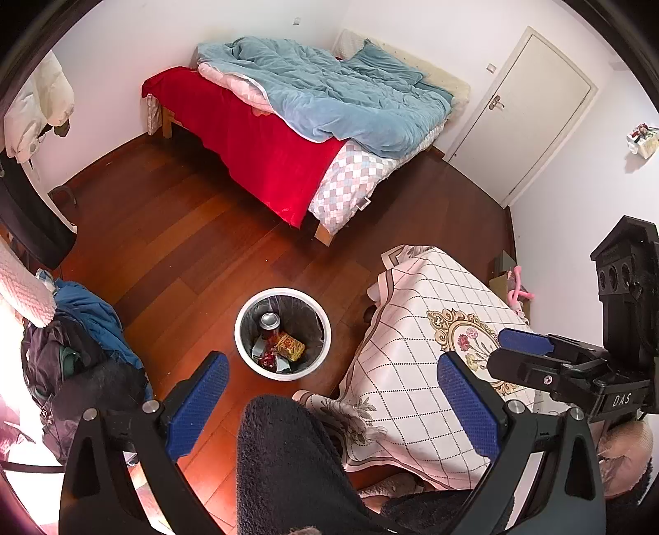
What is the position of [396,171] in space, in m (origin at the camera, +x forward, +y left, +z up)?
(1.815, -0.509, 0.847)

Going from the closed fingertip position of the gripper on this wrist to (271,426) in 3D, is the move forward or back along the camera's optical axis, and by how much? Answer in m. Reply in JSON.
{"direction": "forward", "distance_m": 0.207}

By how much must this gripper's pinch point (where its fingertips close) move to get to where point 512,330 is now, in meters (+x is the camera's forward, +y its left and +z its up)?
(0.061, -0.171, -0.014)

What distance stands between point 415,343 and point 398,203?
4.095 feet

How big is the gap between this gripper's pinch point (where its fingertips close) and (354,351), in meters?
0.857

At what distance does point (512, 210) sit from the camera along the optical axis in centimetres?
218.8

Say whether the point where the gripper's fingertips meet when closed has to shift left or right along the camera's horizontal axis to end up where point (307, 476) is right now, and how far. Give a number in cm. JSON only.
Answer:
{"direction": "left", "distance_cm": 3.6}

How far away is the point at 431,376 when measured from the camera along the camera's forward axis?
0.496m

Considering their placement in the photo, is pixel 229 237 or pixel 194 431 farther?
pixel 229 237

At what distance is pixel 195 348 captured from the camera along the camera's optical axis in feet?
2.497

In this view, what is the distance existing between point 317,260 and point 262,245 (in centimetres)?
25.6

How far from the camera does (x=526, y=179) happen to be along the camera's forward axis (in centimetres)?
199.4

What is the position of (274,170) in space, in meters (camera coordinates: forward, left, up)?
(0.952, 0.235, 0.444)

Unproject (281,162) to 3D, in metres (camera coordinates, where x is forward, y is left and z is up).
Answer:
(0.912, 0.201, 0.463)

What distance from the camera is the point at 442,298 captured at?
62.6cm

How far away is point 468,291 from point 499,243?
5.342ft

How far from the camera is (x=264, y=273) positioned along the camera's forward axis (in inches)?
39.37

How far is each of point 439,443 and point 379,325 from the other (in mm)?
351

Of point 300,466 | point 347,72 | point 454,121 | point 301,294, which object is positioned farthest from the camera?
point 454,121

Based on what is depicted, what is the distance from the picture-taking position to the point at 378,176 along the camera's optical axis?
830 mm

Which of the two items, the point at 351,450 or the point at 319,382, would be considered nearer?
the point at 351,450

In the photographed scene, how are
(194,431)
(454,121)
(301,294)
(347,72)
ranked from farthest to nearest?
(454,121), (347,72), (301,294), (194,431)

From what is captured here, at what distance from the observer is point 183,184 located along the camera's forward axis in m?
1.105

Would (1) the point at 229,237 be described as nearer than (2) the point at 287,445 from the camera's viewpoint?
No

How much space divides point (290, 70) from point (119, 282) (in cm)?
134.6

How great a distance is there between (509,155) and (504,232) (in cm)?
88.1

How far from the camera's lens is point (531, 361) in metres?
0.100
